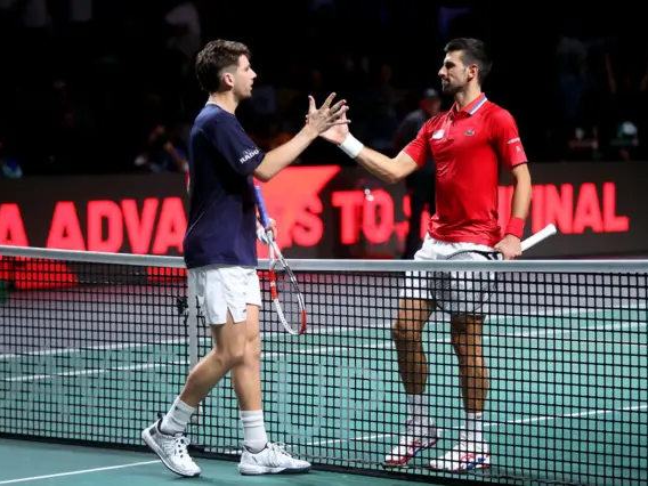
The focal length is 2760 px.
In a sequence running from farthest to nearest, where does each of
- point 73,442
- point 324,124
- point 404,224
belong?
point 404,224
point 73,442
point 324,124

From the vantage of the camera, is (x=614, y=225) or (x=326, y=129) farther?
(x=614, y=225)

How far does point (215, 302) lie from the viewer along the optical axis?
12569mm

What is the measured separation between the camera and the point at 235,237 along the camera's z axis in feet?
41.4

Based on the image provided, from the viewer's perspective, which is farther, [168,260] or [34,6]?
[34,6]

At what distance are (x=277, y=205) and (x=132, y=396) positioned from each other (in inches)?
534

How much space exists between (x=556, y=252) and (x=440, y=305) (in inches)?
836

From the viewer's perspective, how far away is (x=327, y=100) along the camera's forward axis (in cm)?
1263

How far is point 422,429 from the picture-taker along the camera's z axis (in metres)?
13.6

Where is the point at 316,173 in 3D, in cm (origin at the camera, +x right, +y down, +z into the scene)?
(-9, -79, 3172)

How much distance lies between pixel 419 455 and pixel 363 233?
1825 cm

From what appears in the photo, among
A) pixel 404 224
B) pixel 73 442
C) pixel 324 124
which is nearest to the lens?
pixel 324 124

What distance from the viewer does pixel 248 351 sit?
12735 millimetres

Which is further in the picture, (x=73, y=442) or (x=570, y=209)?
(x=570, y=209)

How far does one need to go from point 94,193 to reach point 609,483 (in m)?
16.8

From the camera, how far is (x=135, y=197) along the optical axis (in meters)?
29.6

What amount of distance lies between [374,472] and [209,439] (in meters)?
1.88

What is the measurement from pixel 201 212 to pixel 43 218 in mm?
15972

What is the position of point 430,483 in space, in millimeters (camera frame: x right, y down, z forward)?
(498, 1122, 12909)

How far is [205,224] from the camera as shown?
12.6 meters

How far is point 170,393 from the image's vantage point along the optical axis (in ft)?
57.4

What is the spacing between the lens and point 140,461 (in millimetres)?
13947

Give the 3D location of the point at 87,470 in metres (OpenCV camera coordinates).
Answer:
(-1.16, 1.11, 13.53)
